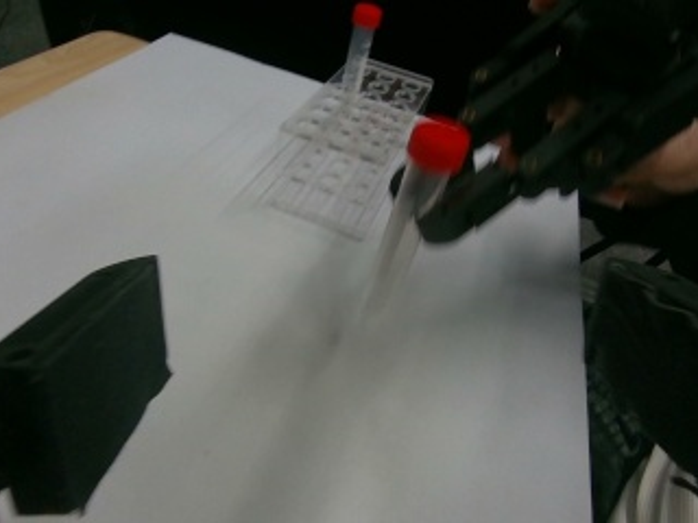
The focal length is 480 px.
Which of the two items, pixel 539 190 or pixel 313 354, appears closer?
pixel 539 190

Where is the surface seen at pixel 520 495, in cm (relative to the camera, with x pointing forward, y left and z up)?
(25.0, -9.0, -12.3)

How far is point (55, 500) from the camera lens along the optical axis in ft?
0.217

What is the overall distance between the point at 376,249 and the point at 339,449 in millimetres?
161

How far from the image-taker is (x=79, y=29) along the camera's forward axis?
4.330 ft

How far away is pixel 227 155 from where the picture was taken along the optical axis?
1.360ft

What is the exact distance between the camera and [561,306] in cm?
36.1

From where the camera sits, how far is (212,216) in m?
0.355

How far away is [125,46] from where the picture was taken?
0.564 meters

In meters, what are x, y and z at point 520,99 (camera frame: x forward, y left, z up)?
(0.212, -0.076, 0.072)

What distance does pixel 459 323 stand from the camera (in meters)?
0.328

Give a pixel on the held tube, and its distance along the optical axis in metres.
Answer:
[415,205], 0.194 metres

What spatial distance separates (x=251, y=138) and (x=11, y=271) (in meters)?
0.230

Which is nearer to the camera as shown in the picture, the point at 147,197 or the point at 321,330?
the point at 321,330

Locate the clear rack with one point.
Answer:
(350, 153)

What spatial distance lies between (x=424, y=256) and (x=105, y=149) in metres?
0.277

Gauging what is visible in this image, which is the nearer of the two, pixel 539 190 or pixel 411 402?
pixel 539 190

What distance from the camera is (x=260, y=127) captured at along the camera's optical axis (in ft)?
1.502

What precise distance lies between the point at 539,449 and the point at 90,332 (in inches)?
10.56
